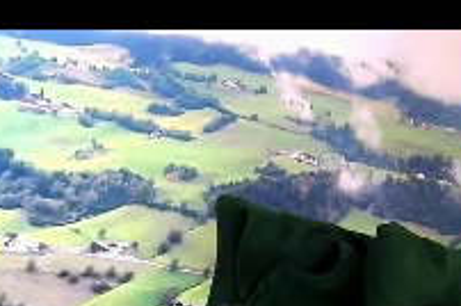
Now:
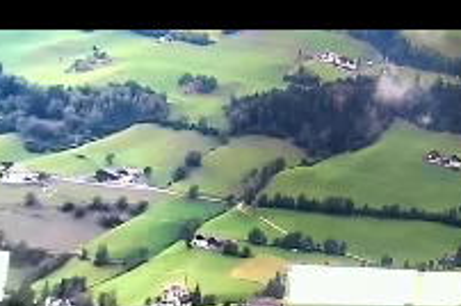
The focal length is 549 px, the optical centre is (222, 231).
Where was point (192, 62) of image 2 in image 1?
[177, 155]
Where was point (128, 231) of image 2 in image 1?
[116, 297]
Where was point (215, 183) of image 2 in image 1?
[194, 258]
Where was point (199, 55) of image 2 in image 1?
[183, 149]
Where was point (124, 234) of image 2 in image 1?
[111, 299]
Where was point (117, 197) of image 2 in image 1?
[107, 267]
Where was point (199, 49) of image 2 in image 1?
[183, 144]
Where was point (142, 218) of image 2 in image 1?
[128, 285]
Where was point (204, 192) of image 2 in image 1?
[183, 265]
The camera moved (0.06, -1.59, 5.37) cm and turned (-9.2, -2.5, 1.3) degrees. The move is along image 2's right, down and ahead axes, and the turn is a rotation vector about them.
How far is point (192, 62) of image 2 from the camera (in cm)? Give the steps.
In image 1: (177, 155)
Lens distortion: small
Corrected for the turn = (177, 155) rotated by (9.2, 2.5, -1.3) degrees = (197, 63)
Disparity in x = 197 - 192 = 5 px, too small to triangulate
Depth ≈ 42.6 cm
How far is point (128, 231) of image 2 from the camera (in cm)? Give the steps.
In image 1: (116, 297)
Lens distortion: small
Corrected for the turn = (116, 297) rotated by (9.2, 2.5, -1.3) degrees = (142, 210)
Disparity in y = 210 - 231 = -21 px
Pixels from centre = 210 - 231 = -21 px
Depth = (focal length · move down - pixels from centre · move ahead) / disparity = (549 · (-1.59) - (-21) · 5.37) / (-21) = (-872.91 - (-112.77)) / (-21) = -760.14 / (-21) = 36.2 cm
